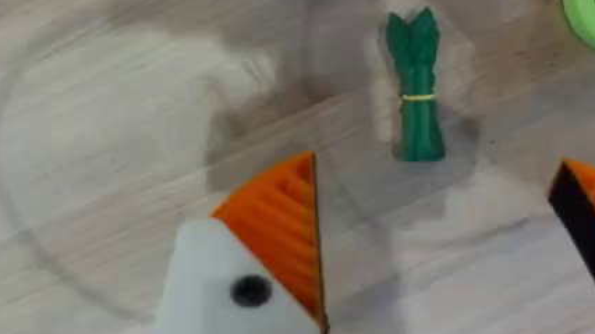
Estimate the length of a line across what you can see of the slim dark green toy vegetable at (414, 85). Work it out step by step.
Actual size ≈ 9.3 cm
Edges: (412, 22), (417, 161)
Size in pixels = √((417 - 412)² + (161 - 22)²) = 139 px
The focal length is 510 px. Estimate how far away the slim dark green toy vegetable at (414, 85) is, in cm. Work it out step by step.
Depth = focal length · actual size / size in pixels = 510 · 9.3 / 139 = 34.1 cm
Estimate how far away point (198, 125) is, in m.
0.338
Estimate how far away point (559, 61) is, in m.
0.364
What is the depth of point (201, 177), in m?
0.342
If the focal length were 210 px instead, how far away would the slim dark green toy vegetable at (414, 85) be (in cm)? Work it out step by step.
Depth = focal length · actual size / size in pixels = 210 · 9.3 / 139 = 14.1 cm
